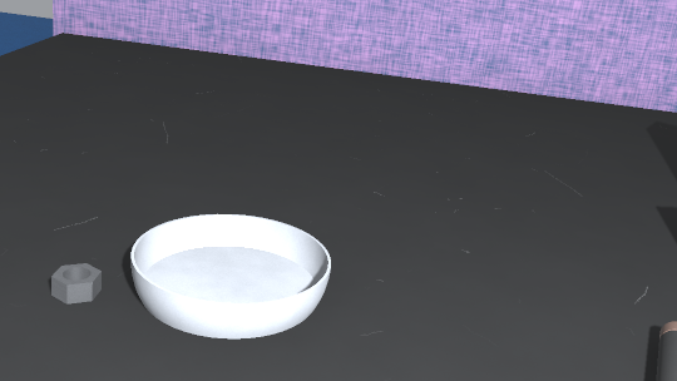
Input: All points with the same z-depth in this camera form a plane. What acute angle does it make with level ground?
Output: 69 degrees
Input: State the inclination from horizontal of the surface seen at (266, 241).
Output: 74 degrees
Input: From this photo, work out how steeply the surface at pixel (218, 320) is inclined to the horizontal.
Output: 80 degrees
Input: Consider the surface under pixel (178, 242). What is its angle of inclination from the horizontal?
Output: 74 degrees
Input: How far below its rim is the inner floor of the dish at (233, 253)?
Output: 17mm
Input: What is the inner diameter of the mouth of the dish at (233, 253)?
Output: 94mm
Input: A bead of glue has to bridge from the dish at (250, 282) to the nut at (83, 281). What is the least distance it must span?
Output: 14mm
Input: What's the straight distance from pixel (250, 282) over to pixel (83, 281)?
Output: 80mm
